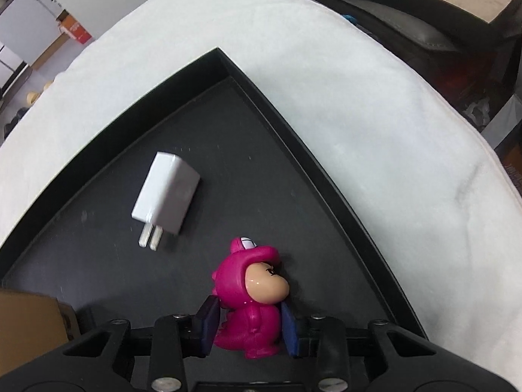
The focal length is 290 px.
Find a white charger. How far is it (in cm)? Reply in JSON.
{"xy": [171, 183], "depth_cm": 17.3}
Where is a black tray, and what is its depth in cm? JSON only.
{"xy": [74, 250], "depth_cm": 23.0}
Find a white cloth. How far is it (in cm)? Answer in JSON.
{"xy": [433, 195], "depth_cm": 14.5}
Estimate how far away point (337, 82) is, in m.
0.18
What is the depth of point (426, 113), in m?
0.16
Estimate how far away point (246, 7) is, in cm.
25.0
